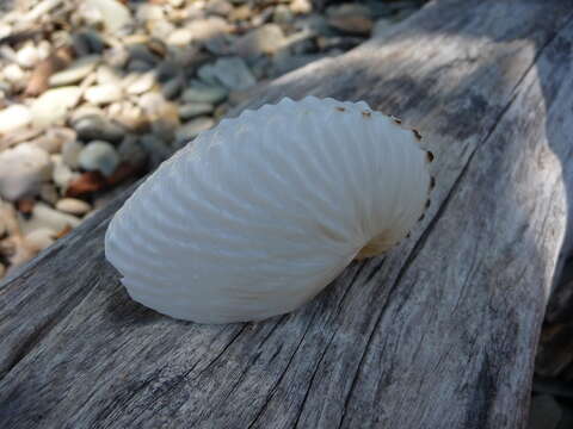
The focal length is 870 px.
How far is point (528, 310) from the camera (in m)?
0.378
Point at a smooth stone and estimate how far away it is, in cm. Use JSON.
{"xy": [48, 219], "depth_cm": 55.6}
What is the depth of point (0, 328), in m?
0.362
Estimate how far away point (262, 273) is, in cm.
35.1
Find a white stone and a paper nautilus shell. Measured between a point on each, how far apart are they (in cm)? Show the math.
White stone: pixel (54, 105), depth ≈ 62.4 cm
Paper nautilus shell: pixel (267, 209), depth ≈ 34.6 cm
Gap in the image plane ≈ 17.7 cm
Depth gap = 62.4 − 34.6 = 27.8 cm
Straight-line distance = √(gap in the image plane² + depth gap²) = √(17.7² + 27.8²) = 33.0 cm
